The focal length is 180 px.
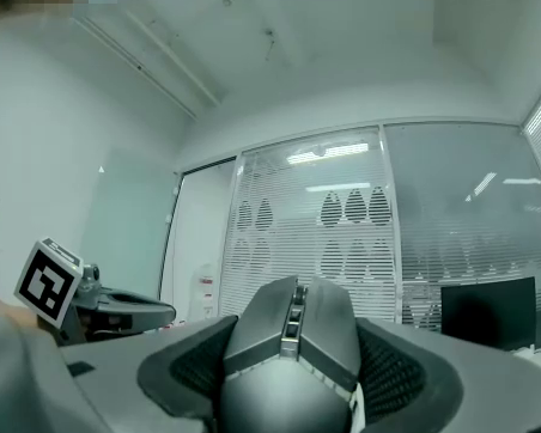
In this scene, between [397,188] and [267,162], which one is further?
[267,162]

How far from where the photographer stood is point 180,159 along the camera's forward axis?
217.4cm

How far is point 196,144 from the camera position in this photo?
2.11m

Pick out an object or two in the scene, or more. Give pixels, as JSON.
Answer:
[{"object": "mouse", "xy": [287, 395]}]

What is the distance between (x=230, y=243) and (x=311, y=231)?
2.192ft

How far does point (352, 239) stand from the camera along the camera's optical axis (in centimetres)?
103.4

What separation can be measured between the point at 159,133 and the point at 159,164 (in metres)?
0.42

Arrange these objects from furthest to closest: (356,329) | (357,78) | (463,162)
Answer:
(357,78), (463,162), (356,329)

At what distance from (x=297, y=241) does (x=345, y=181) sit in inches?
21.01

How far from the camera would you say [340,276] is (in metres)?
1.00

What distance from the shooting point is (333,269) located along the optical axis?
1033 millimetres

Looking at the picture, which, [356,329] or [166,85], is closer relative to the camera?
[356,329]

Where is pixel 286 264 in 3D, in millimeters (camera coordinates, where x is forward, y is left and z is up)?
(1187, -104, -327)

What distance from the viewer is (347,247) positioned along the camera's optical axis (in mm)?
1035

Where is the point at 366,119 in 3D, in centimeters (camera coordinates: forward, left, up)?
(118.2, -72.2, 77.2)

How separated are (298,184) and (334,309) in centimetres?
128.4

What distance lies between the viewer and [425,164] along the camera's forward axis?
897 mm

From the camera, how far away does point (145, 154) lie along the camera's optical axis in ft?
5.83
